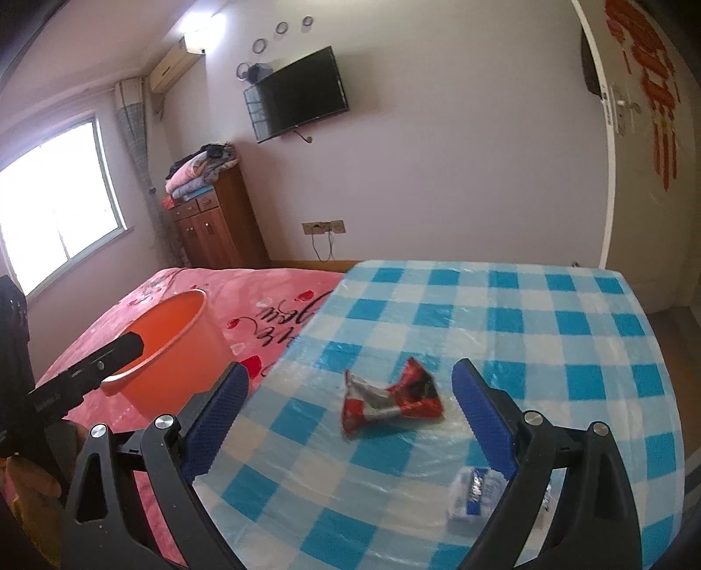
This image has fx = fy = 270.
Tell me the distance between the camera and the spot at (280, 405). Give it in metres. Round it. Number only.
Answer:
0.32
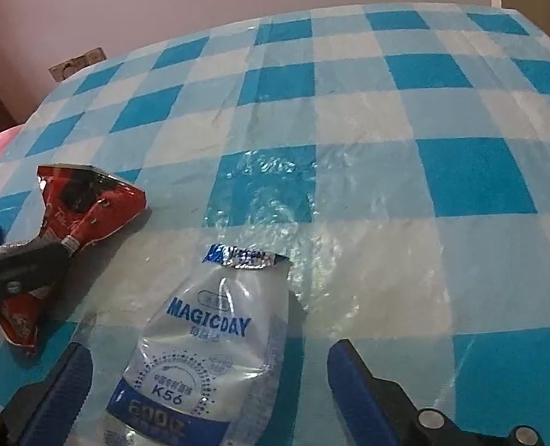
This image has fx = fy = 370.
Tell me the distance between the camera and the spot at (333, 329). Give it in metres. Round it. Number only.
Answer:
0.13
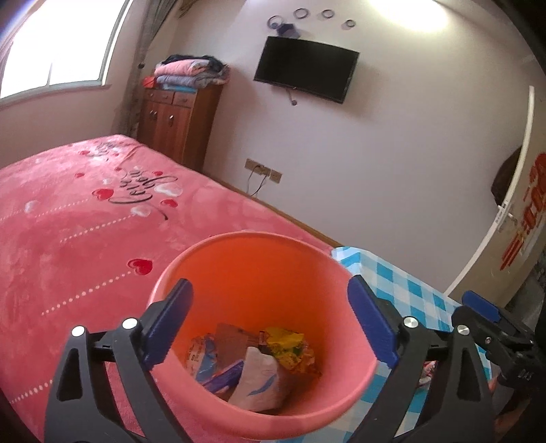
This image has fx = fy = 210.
Tell me the distance between the camera and the spot at (302, 188). Give it in metres. Round it. Number only.
Answer:
1.62
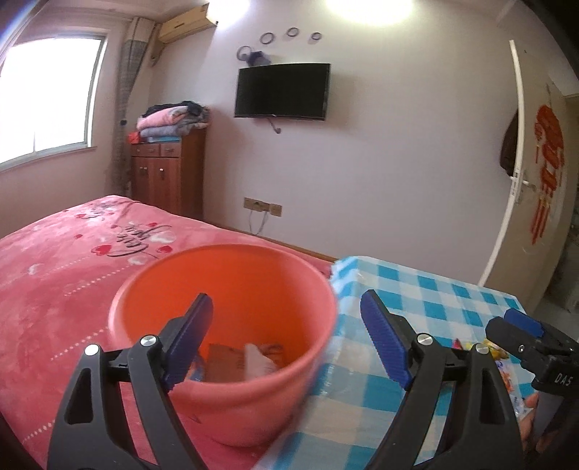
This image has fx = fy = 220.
Tell me the distance between the camera and the spot at (155, 193). Give it in metres. Round it. Number only.
Answer:
1.85
